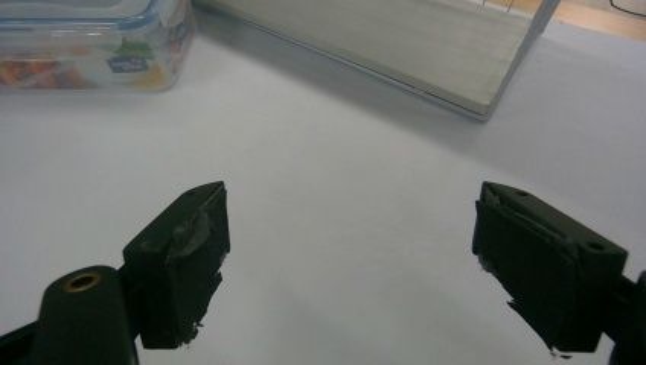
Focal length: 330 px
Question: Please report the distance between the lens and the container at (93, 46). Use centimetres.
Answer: 24.6

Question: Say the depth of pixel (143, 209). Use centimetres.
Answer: 22.0

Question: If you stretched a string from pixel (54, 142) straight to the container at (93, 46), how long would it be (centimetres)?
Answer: 8.1

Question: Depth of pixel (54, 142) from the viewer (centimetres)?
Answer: 25.6

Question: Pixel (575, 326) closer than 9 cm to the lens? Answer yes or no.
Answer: Yes.

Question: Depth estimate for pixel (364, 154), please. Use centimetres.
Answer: 24.1

